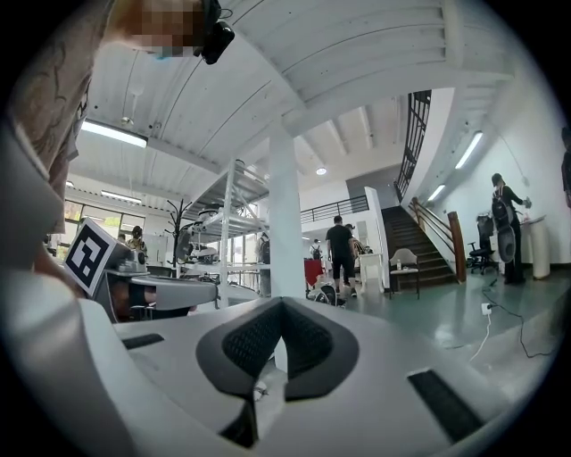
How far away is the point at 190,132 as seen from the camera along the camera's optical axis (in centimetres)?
139.7

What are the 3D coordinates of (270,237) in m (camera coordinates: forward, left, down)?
(1.170, 0.127, 0.092)

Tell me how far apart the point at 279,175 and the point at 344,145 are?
5466 millimetres

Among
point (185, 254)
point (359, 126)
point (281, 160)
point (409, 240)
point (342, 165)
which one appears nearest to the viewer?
point (185, 254)

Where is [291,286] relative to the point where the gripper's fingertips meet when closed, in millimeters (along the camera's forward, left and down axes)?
(934, -55, 423)

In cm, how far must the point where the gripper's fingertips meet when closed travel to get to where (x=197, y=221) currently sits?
127.2

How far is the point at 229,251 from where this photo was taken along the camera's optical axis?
5792 millimetres

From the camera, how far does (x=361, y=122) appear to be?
3.81m

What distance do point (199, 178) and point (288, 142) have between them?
209.5cm

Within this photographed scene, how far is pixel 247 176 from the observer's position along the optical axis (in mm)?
1145

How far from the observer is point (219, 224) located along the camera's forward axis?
1.19m

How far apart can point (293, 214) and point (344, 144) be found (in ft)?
18.43

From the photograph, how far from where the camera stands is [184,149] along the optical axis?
1652 mm

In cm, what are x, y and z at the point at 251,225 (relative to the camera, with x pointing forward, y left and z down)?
(131.2, 33.9, -1.9)

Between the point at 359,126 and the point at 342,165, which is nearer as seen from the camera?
the point at 359,126

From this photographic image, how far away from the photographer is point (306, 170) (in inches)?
246.35

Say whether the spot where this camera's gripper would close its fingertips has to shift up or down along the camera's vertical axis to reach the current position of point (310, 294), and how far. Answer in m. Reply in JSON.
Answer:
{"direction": "down", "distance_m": 0.676}

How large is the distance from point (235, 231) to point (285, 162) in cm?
94.5

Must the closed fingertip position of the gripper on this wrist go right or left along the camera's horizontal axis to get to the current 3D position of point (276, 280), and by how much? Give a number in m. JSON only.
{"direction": "left", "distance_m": 0.068}

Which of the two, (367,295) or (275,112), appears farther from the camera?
(367,295)

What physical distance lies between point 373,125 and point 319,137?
2.13 metres

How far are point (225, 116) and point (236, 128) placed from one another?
8.84 inches

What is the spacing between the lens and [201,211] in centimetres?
119.3

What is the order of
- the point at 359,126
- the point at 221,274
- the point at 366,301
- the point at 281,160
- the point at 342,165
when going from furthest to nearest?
the point at 342,165 > the point at 359,126 > the point at 366,301 > the point at 281,160 > the point at 221,274

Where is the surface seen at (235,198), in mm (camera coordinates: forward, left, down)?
(1518, 592, -339)

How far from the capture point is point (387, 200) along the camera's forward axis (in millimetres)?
4623

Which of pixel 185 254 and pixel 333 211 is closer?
pixel 185 254
